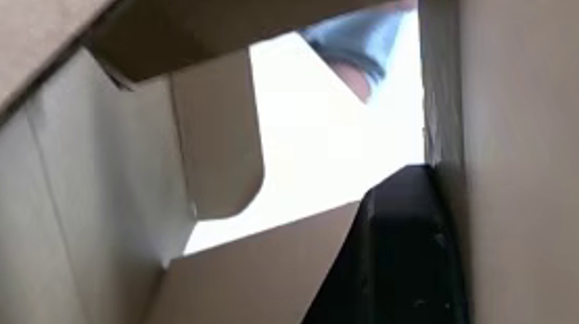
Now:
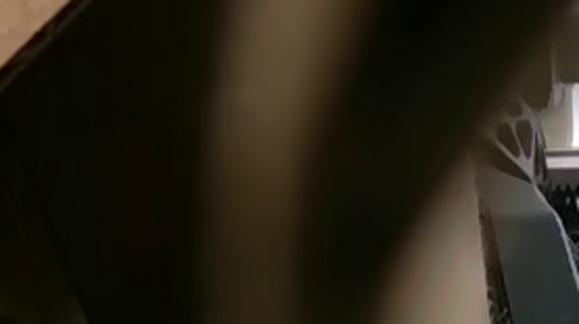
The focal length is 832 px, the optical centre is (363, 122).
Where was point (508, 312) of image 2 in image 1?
on the gripper
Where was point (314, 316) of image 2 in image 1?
on the gripper
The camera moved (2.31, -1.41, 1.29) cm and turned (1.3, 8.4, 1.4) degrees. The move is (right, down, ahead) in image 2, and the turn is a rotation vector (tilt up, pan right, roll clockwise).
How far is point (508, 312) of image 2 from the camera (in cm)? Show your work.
Same point in image 1: it moves with the camera, so can't triangulate
Depth by eye ≈ 7.2 cm
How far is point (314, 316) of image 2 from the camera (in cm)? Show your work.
Same point in image 1: it moves with the camera, so can't triangulate
Depth by eye ≈ 7.6 cm
